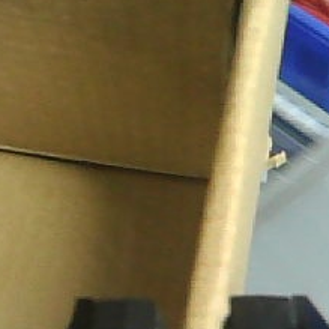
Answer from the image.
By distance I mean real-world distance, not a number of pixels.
Pixel (221,286) and pixel (116,144) sit about 0.21 m from each other.
Checking pixel (221,286) against pixel (116,144), the farther from the camera turns out to be pixel (116,144).
Looking through the camera, pixel (57,62) is about 0.27 m away.
Relative to the camera, pixel (66,293) sits at a depth of 0.31 m.
From where the picture was taken, pixel (197,221) is about 0.33 m away.
